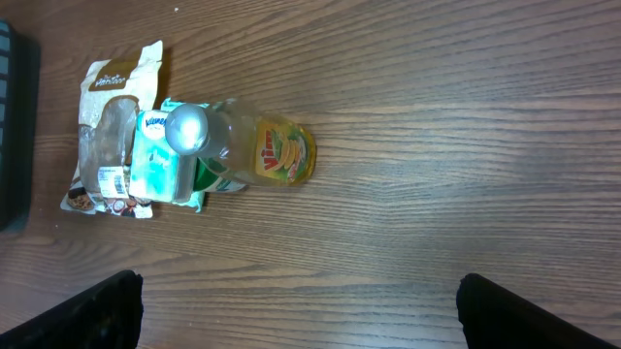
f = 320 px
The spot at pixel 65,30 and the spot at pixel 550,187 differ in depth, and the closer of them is the spot at pixel 550,187.
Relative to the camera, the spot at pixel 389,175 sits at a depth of 30 cm.
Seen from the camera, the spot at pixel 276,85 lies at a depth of 35 cm.
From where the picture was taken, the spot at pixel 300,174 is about 30 cm away.
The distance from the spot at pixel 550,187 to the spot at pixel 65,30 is 68 cm.
